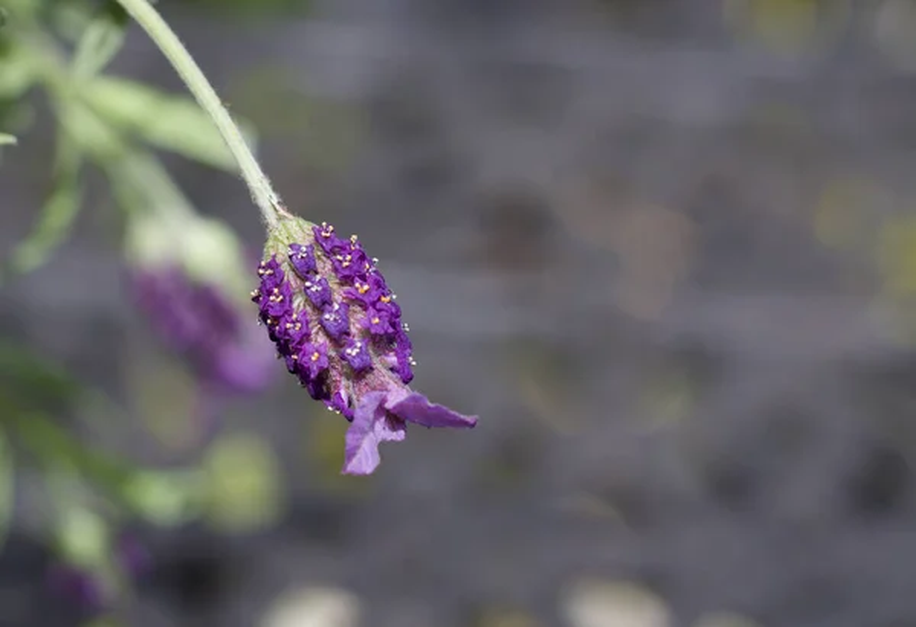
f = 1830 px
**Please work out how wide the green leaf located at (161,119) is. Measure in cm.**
0.8 centimeters.

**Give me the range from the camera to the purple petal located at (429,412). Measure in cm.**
21.0 centimeters.

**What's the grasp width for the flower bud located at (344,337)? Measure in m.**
0.015 meters.

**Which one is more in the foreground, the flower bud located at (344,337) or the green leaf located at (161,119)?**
The flower bud.

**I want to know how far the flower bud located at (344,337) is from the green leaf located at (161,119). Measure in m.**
0.085 meters.

